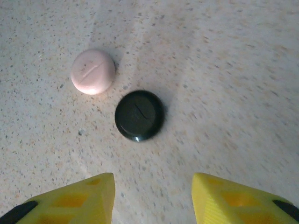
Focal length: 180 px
Relative to the camera, the round pale pink puck-shaped case seen at column 92, row 71 sits at a depth of 18.5 cm.
The round pale pink puck-shaped case seen at column 92, row 71 and the round black puck-shaped case seen at column 139, row 115 sit about 6.8 cm from each other.
Of the point at column 129, row 47 and the point at column 289, row 95, the one in front from the camera's view is the point at column 289, row 95.
From where the picture was taken, the point at column 276, row 37 is about 15.8 cm away.
The depth of the round black puck-shaped case seen at column 139, row 115 is 17.0 cm.
Out of the point at column 30, row 100 and the point at column 149, row 79, the one further from the camera is the point at column 30, row 100.
The 3D distance between the point at column 30, row 100 and the point at column 149, row 79 comes to 16.1 cm.
